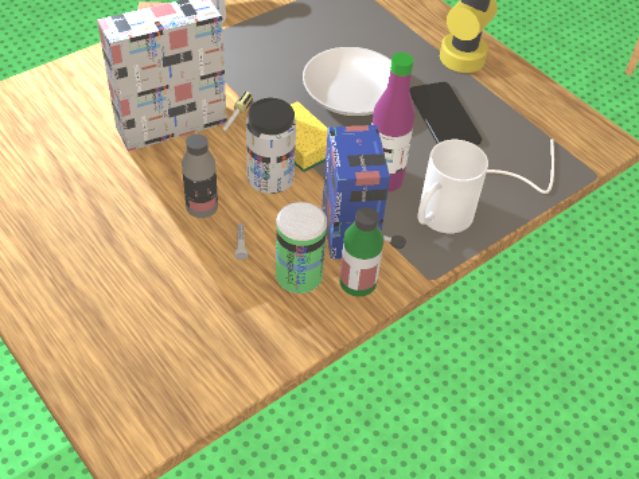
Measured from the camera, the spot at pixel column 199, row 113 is one hundred thirty-six centimetres away.
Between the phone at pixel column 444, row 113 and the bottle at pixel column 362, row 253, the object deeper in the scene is the phone.
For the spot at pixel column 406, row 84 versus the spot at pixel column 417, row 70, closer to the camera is the spot at pixel column 406, row 84.
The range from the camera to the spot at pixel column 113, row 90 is one hundred twenty-nine centimetres.
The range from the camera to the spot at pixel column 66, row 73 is one hundred forty-seven centimetres.
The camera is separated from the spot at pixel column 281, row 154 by one hundred twenty-five centimetres.
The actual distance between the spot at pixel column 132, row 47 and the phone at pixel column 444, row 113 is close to fifty-two centimetres.
